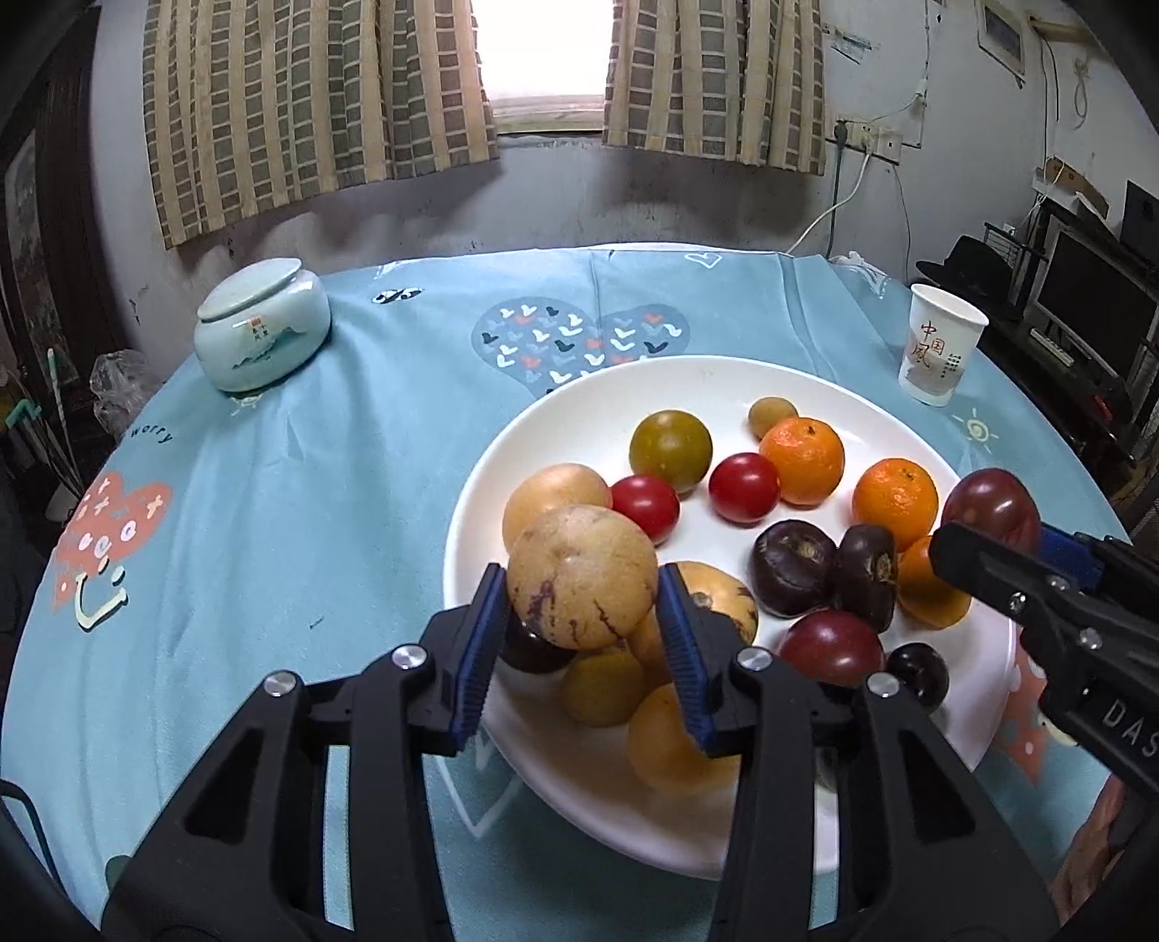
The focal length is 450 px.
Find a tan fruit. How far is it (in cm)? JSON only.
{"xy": [581, 570], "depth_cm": 10.7}
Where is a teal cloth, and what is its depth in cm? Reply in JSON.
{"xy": [291, 541], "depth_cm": 19.5}
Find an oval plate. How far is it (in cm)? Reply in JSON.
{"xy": [573, 767], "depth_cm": 11.1}
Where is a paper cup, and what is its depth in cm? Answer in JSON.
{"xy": [947, 325], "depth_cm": 23.1}
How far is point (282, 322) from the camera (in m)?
0.288
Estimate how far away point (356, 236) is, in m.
0.824
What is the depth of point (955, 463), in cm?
22.6
